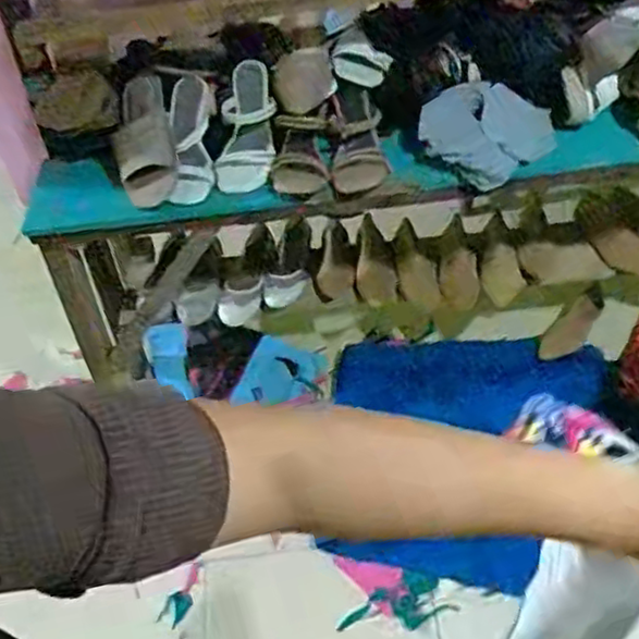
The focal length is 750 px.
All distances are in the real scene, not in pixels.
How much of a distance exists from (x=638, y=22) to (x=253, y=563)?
3.648 feet

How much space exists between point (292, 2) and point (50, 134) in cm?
45.8

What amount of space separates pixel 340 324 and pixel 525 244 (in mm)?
435

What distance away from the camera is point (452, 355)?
1707 millimetres

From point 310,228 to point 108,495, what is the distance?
131.8cm

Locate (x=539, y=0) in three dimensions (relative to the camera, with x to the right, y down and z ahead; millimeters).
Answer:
(342, -496, 1156)

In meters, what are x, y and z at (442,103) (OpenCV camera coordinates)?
(0.190, -0.332, 1.149)

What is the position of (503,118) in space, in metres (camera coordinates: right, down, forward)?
(0.283, -0.310, 1.148)

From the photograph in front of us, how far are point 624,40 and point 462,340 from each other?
74.2cm

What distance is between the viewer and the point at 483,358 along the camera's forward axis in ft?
5.55

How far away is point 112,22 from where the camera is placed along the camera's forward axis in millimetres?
1301

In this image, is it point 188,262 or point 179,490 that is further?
point 188,262

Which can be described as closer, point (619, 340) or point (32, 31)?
point (32, 31)

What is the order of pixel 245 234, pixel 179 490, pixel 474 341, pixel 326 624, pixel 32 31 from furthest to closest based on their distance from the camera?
pixel 474 341
pixel 245 234
pixel 326 624
pixel 32 31
pixel 179 490

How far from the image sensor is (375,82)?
124.5 centimetres

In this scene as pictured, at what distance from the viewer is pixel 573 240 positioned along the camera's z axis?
1.54 metres

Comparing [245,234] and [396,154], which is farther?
[245,234]

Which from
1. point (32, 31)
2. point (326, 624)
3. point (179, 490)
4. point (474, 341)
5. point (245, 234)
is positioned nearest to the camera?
point (179, 490)

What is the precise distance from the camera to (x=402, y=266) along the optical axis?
1.57m

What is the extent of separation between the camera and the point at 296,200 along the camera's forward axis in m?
1.15

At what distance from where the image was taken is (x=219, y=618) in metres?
1.32

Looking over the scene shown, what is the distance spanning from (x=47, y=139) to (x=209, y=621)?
2.889ft

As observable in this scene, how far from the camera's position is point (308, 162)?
1.17 meters
